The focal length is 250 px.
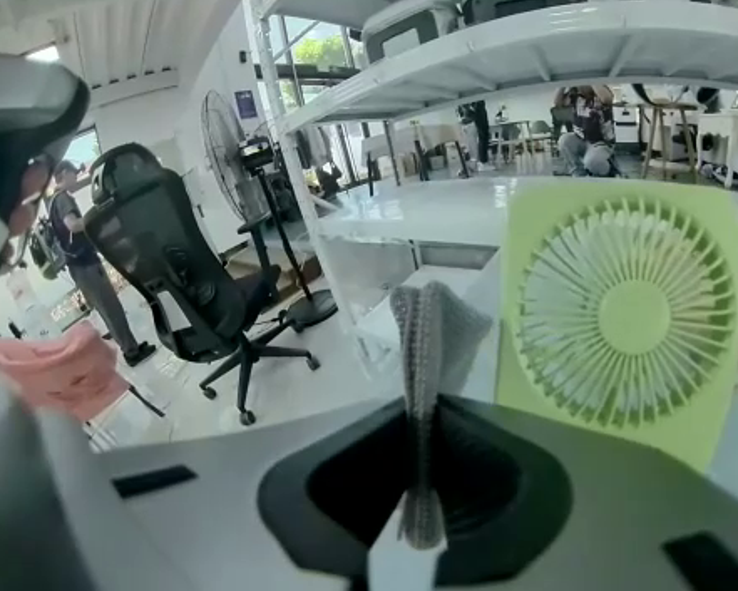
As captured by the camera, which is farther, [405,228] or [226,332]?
[226,332]

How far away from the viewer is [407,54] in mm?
367

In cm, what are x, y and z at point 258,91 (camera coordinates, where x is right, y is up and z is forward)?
(-190.4, 313.1, 320.1)

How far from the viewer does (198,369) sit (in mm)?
1498

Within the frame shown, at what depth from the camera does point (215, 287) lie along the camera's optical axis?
92.7cm

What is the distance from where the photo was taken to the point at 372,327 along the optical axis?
42.83 inches

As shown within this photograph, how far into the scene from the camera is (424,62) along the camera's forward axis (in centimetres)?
35.8

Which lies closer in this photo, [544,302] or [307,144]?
[544,302]

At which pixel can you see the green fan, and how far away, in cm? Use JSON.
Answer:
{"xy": [630, 307], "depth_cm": 7.6}

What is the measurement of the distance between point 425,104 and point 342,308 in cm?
96.7

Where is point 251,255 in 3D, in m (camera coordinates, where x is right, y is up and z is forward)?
(-1.371, 0.442, 2.859)

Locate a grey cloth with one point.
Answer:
[422, 320]

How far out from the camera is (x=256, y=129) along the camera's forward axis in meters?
3.34

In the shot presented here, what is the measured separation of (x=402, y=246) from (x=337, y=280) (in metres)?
0.75

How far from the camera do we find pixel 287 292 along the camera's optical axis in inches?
79.12

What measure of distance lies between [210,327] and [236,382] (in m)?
0.53

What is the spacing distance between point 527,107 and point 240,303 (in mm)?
4501

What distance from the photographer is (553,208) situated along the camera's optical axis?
0.322 feet

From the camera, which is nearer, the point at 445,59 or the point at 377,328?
the point at 445,59
